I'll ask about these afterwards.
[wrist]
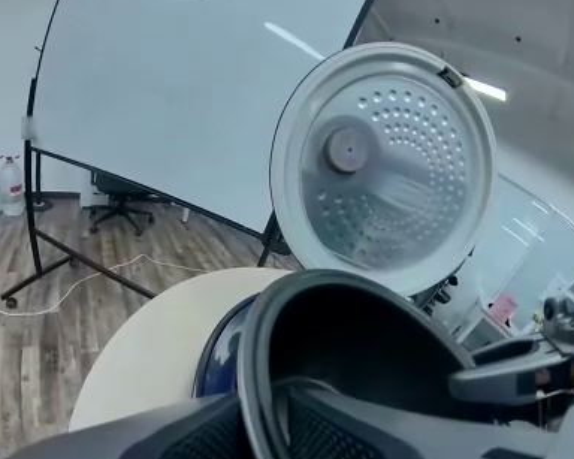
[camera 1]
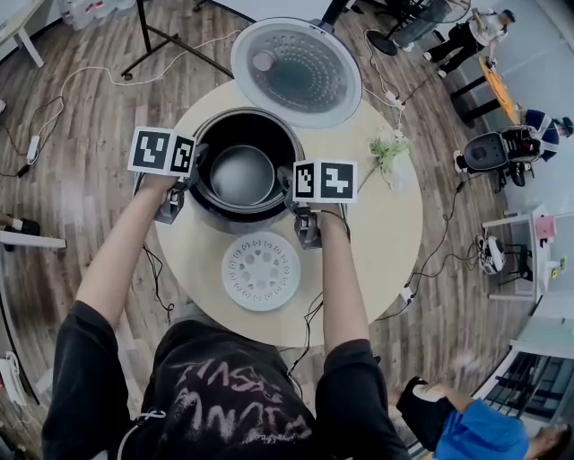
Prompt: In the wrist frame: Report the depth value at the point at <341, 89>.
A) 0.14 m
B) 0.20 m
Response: B)

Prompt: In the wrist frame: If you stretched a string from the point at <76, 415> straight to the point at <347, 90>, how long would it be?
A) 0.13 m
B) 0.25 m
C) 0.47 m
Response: C)

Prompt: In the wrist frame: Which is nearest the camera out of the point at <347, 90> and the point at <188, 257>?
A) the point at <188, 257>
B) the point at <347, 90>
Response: B)

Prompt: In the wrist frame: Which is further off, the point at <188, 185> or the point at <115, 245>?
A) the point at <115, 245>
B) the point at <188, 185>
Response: A)

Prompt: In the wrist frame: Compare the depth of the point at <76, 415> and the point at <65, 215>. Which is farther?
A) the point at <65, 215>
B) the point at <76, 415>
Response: A)

